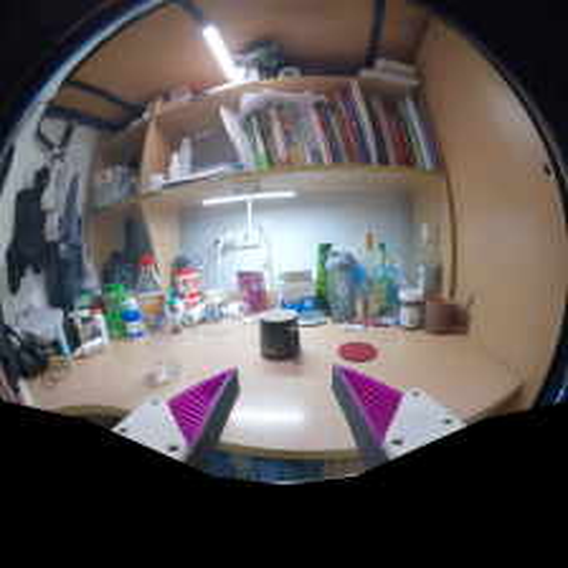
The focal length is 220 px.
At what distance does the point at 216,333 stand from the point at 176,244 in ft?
1.554

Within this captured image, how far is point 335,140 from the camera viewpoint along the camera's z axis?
56.7 cm

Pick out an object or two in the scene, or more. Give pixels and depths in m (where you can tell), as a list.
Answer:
- dark cup [280,335]: 0.474 m
- red round coaster [358,353]: 0.477 m
- clear glass [166,368]
- light wooden desk [242,401]
- wooden panel [488,204]

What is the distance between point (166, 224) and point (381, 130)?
0.861 meters

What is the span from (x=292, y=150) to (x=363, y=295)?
1.631ft

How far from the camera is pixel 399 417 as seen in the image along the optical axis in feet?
0.238

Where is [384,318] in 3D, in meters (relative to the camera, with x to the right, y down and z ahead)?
(0.328, 0.118, 0.679)

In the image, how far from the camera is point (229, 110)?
603 millimetres

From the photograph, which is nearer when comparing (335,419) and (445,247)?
(335,419)

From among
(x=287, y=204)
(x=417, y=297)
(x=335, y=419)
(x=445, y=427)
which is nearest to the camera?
(x=445, y=427)

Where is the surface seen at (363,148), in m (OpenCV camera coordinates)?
(0.231, -0.397, 0.535)

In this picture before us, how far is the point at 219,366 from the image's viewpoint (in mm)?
453

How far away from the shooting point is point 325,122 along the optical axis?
56.2cm

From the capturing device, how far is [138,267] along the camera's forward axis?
81.6 centimetres

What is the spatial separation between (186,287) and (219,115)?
72.5 cm

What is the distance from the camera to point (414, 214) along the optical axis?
775 millimetres

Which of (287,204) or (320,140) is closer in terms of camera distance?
(320,140)

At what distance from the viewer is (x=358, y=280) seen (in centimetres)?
68.2
